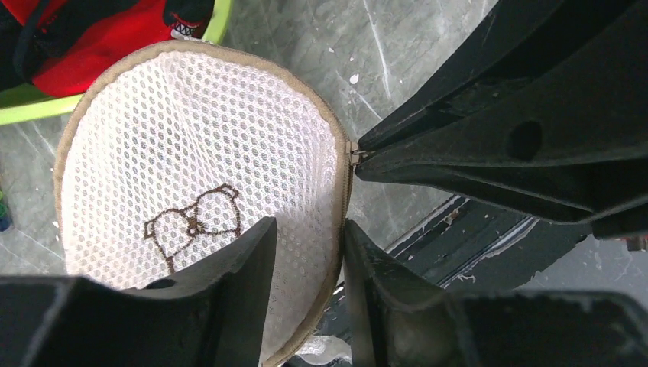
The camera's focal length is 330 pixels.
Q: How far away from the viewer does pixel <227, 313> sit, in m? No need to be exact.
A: 0.07 metres
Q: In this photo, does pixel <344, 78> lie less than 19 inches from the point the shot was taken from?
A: yes
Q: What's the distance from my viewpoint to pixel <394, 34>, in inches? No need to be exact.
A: 10 inches
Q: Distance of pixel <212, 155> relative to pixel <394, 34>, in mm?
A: 186 millimetres
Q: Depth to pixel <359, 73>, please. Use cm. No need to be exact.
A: 26 centimetres
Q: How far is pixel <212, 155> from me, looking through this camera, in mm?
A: 148 millimetres
